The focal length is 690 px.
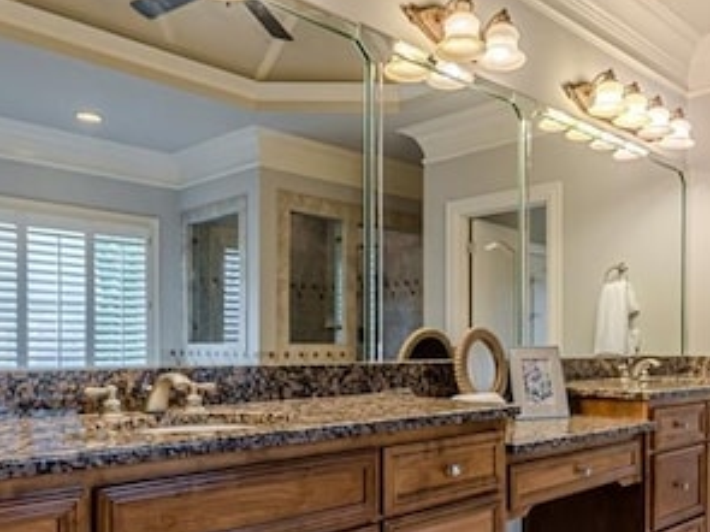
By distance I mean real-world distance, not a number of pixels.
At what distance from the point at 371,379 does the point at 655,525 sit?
119cm

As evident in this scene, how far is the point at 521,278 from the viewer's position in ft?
9.26

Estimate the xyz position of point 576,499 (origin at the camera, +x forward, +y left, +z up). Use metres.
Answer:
(2.51, -0.85, -0.90)

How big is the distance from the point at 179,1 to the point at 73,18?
29 centimetres

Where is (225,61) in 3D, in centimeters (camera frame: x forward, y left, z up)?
(201, 35, 56)

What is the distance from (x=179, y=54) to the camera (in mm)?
1937

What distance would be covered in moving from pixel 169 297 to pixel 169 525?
767 mm

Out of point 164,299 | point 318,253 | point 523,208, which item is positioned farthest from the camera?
point 523,208

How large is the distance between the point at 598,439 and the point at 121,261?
1491mm

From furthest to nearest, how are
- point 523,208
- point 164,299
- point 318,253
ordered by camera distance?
point 523,208
point 318,253
point 164,299

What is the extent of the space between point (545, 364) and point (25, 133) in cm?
181

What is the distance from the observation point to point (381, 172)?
2.32 m

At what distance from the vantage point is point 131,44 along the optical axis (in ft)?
6.08

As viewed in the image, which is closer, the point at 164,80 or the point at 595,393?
the point at 164,80

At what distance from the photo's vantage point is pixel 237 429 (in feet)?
4.51

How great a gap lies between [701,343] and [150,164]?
3075mm

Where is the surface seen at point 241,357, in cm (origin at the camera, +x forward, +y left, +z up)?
(195, 31, -26)

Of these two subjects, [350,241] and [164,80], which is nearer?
[164,80]

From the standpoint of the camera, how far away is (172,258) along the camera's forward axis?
185cm

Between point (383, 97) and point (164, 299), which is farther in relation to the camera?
point (383, 97)

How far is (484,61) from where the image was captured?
2.62 metres

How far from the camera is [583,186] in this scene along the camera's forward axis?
3149 millimetres

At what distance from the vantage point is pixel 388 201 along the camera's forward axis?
2.34m
